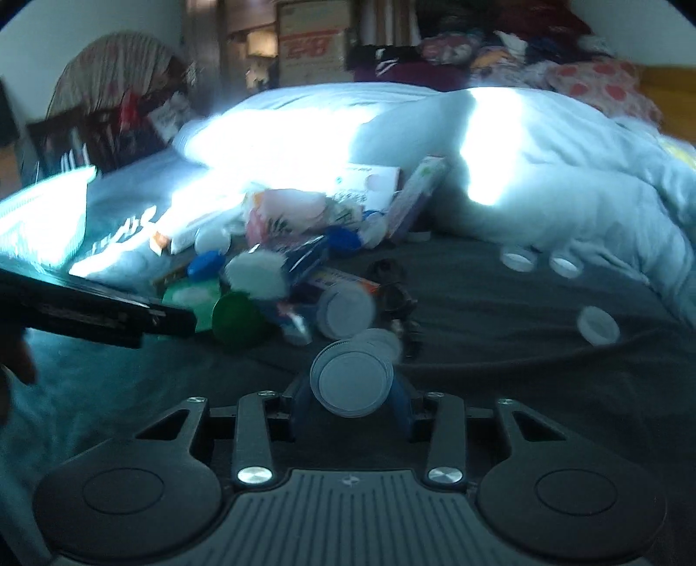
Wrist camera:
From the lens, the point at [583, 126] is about 29.7 centimeters away.
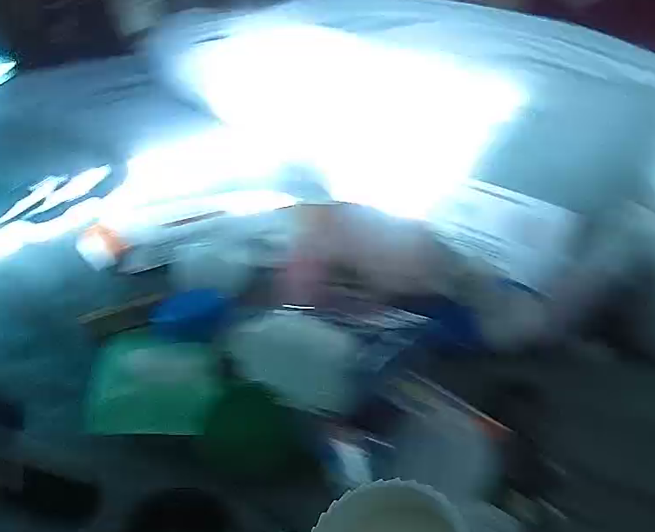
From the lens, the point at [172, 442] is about 26.5 centimeters away.
